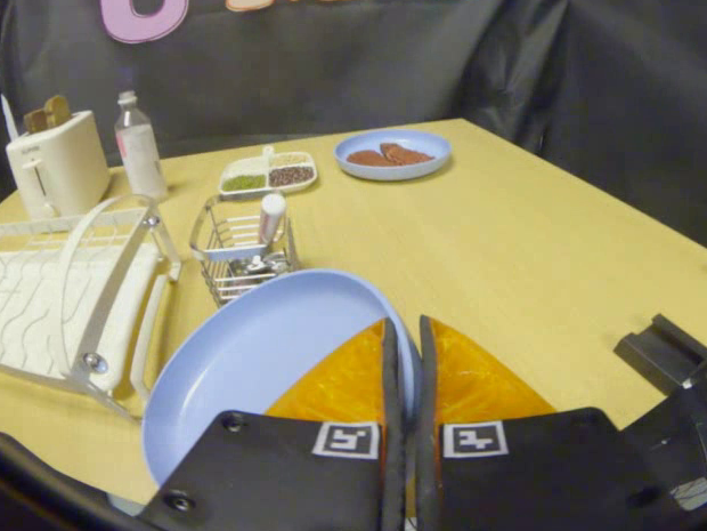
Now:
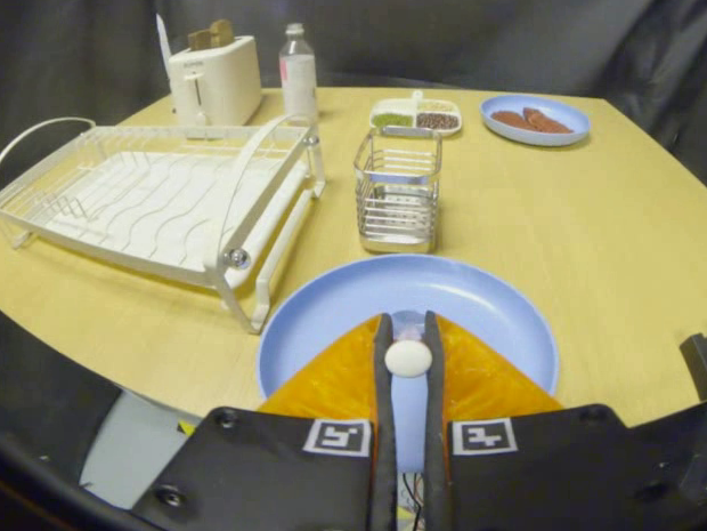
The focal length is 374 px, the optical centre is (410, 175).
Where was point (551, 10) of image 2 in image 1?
[396, 37]
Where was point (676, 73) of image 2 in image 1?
[532, 79]
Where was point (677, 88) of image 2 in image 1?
[534, 91]
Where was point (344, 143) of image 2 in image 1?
[197, 211]
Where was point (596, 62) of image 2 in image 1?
[448, 82]
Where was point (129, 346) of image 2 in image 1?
[60, 452]
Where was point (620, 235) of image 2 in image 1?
[510, 255]
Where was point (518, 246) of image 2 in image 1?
[399, 292]
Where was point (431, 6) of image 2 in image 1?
[271, 51]
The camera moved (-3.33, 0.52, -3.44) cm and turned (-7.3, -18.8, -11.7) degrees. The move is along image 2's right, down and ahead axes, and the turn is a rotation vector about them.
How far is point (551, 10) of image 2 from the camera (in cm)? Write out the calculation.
Same point in image 1: (396, 37)
Lens distortion: too large to triangulate
Depth by eye ≈ 81.3 cm
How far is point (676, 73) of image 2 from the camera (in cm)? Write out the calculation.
Same point in image 1: (532, 79)
Lens distortion: too large to triangulate
Depth by eye ≈ 80.2 cm
